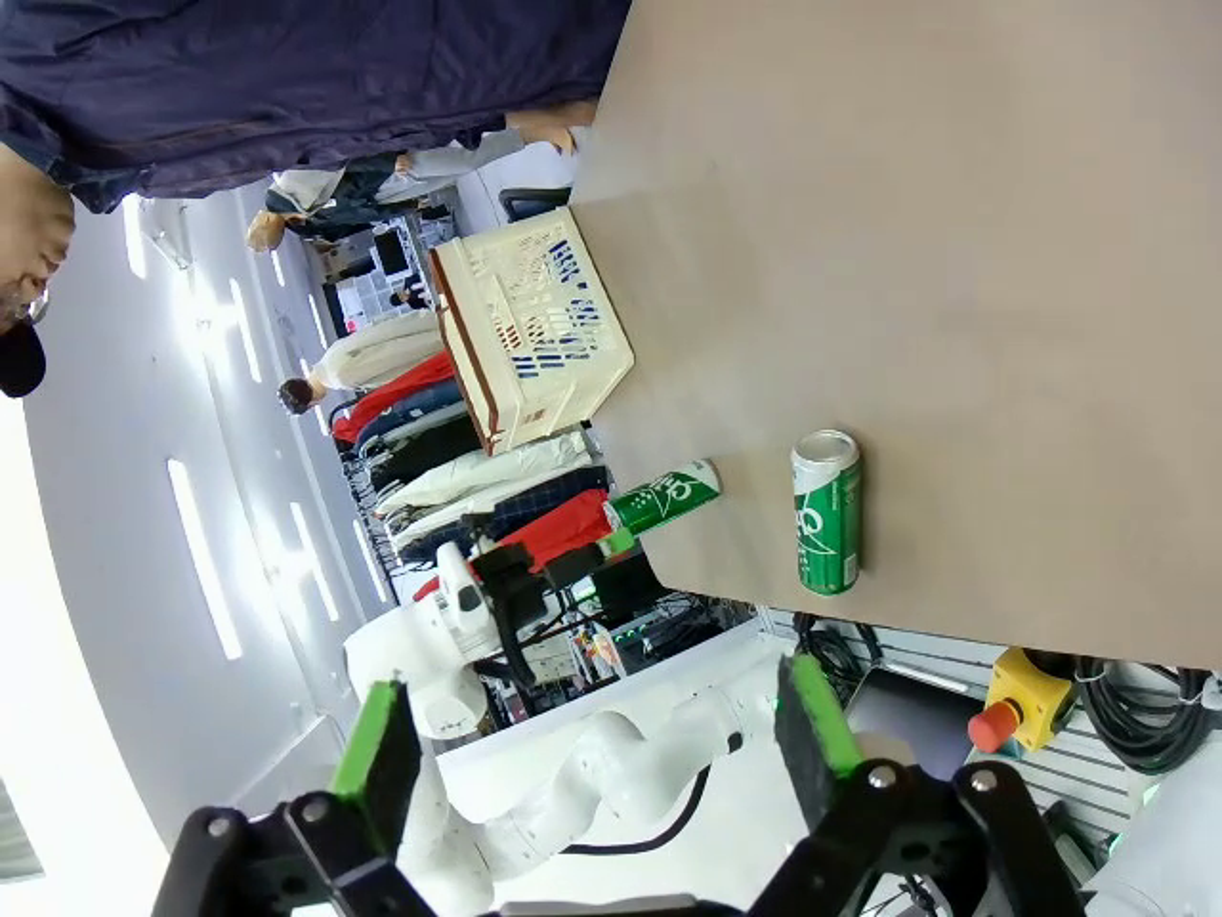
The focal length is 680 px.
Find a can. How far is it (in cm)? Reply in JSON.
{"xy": [825, 457], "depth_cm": 51.8}
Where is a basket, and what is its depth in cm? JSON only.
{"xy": [531, 333], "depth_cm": 88.0}
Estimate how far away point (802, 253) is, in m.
0.466
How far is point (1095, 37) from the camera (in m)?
0.188
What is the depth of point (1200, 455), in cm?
22.1
